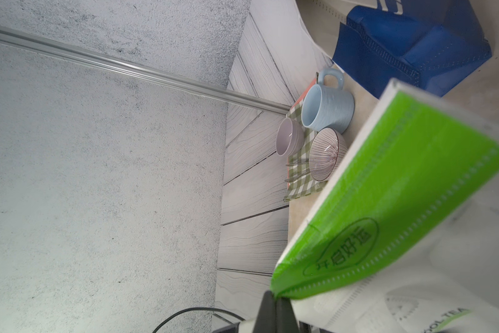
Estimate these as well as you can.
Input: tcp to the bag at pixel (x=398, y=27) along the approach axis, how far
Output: 21.4 centimetres
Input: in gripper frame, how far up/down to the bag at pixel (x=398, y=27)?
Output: Up by 12.1 centimetres
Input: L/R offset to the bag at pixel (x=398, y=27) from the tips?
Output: Right by 13.1 centimetres
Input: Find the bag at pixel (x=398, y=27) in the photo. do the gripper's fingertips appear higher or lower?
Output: Lower
